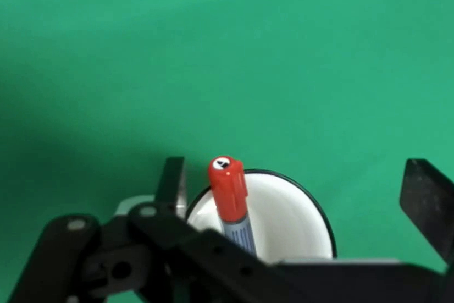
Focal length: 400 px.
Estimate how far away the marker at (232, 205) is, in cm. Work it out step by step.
Real size ~ 1.7 cm
Opposite edges: (217, 209), (246, 203)
Size in pixels = sqrt((246 - 217)**2 + (209 - 203)**2) = 30 px
Depth = focal length * real size / size in pixels = 400 * 1.7 / 30 = 22.7 cm
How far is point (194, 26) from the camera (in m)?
0.35
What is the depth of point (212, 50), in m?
0.35
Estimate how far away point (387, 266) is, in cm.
9.6
